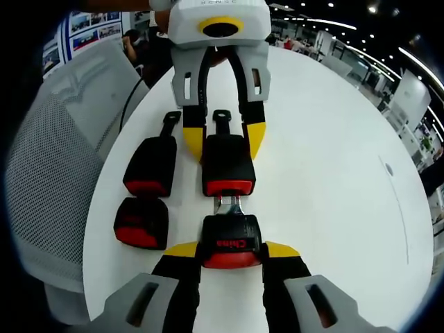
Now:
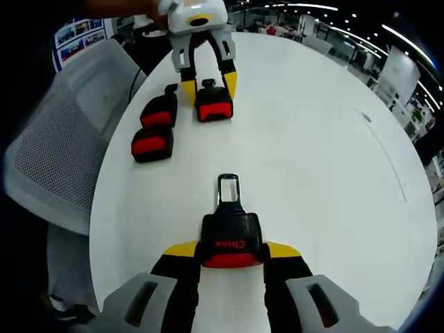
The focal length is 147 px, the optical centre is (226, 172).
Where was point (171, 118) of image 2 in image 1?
[166, 184]
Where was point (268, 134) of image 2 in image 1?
[292, 217]
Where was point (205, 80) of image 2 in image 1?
[218, 112]
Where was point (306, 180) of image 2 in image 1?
hidden
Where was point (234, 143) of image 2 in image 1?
hidden
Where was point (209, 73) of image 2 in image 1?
[224, 99]
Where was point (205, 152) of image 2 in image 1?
hidden
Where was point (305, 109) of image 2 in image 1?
[335, 169]
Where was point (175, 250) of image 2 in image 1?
on the gripper
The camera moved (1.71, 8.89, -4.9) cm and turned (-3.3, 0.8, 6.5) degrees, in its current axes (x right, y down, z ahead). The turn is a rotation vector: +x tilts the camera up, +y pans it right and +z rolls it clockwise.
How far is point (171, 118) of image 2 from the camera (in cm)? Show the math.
In image 1: (166, 184)
Lens distortion: too large to triangulate
Depth ~ 19.0 cm
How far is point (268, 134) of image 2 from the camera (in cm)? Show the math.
In image 1: (292, 217)
Lens distortion: too large to triangulate
Depth ~ 20.2 cm
